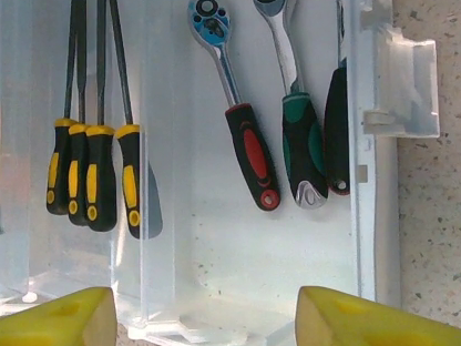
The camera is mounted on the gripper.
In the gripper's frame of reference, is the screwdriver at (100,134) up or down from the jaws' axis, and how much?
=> The up/down offset of the screwdriver at (100,134) from the tool axis, in the gripper's own frame, is 3.2 centimeters down.
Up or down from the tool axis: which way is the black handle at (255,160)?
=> In the gripper's frame, pointing straight at the black handle at (255,160) requires the gripper to move down.
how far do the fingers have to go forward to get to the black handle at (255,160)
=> The forward offset of the black handle at (255,160) from the gripper's fingertips along the gripper's pointing direction is 16.4 centimeters.
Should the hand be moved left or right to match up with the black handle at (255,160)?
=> With the gripper as reference, the black handle at (255,160) sits to the right.
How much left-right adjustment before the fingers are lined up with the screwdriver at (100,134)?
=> I need to move sideways to line up with the screwdriver at (100,134), and the move is 5.9 centimeters left.
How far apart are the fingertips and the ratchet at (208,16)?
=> Measured at the fingertips, my distance to the ratchet at (208,16) is 22.8 centimeters.
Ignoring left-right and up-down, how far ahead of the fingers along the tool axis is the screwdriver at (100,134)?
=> The fingertips would draw even with the screwdriver at (100,134) after a forward move of 15.9 centimeters.
